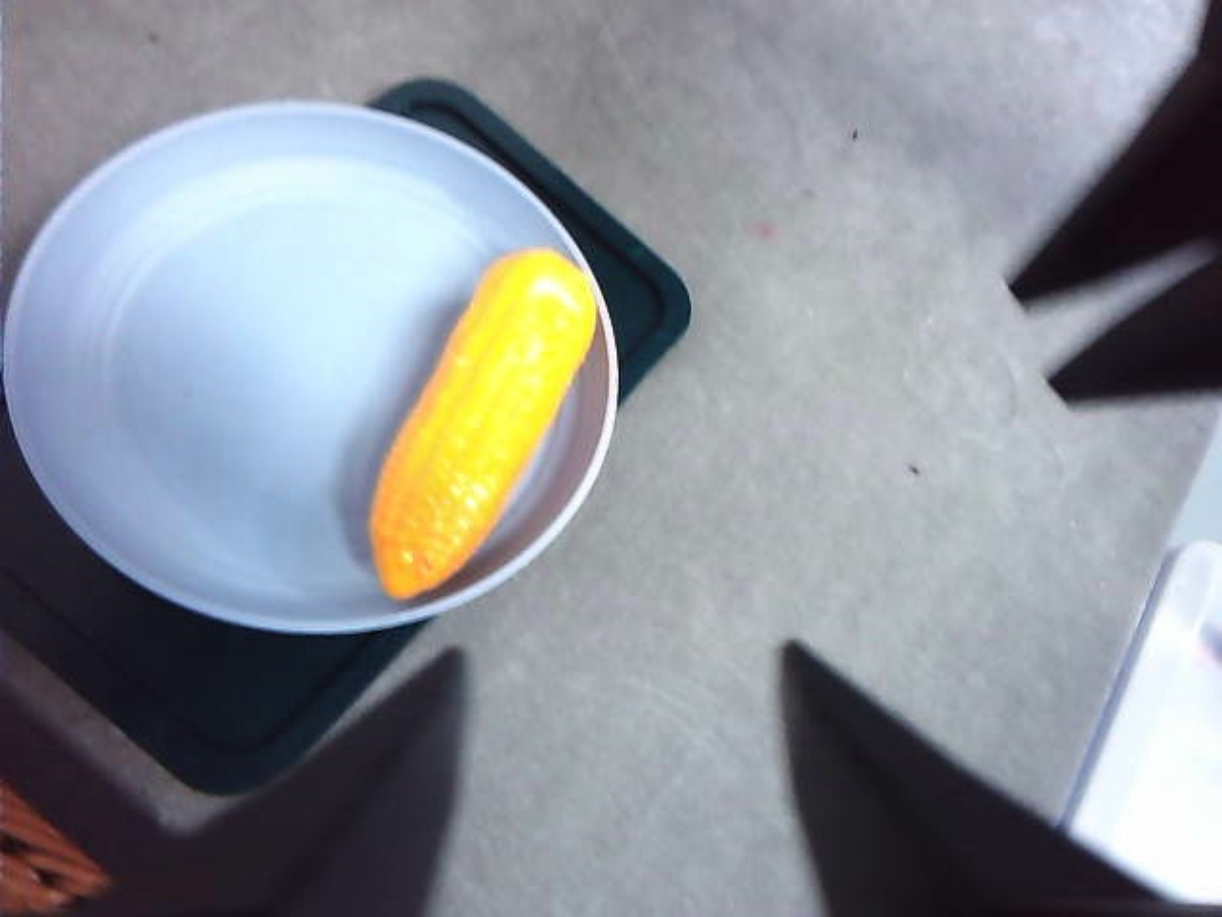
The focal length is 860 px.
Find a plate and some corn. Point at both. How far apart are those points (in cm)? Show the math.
Plate: at (189, 323), depth ≈ 31.7 cm
Corn: at (482, 423), depth ≈ 29.0 cm
Offset across the image ≈ 11.7 cm
Depth offset = 31.7 − 29.0 = 2.7 cm
Distance = √(offset across the image² + depth offset²) = √(11.7² + 2.7²) = 12.0 cm
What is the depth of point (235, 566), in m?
0.291
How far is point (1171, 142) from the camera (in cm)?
17.7
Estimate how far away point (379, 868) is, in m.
0.089
